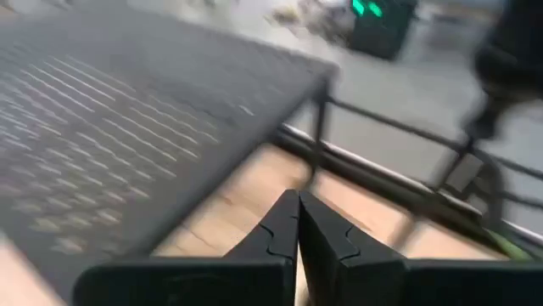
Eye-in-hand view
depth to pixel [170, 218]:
4.7 in
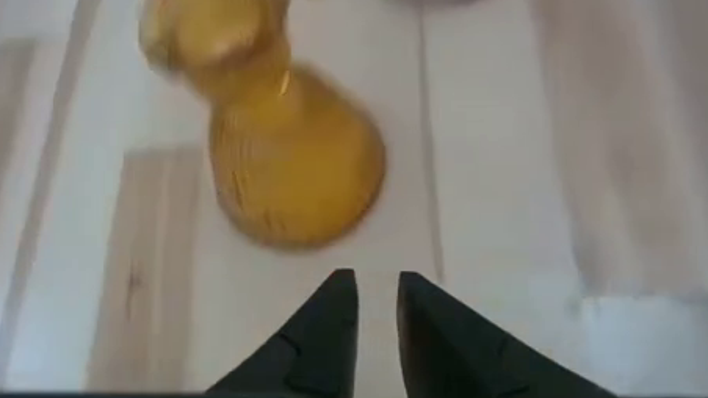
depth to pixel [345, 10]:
9.1 in
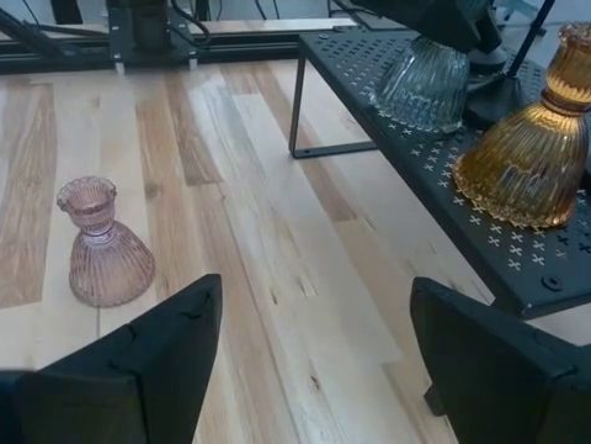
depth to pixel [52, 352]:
11.2 in
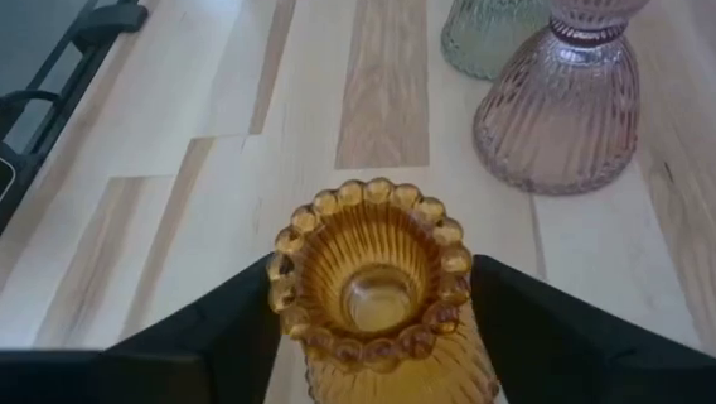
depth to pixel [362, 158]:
8.1 in
